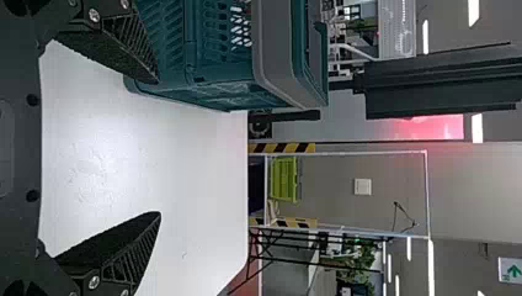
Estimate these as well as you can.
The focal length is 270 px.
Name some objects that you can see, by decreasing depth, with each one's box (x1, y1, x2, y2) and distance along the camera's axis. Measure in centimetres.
- green plastic crate: [270, 157, 299, 204], 198.4 cm
- teal plastic basket: [126, 0, 289, 111], 33.8 cm

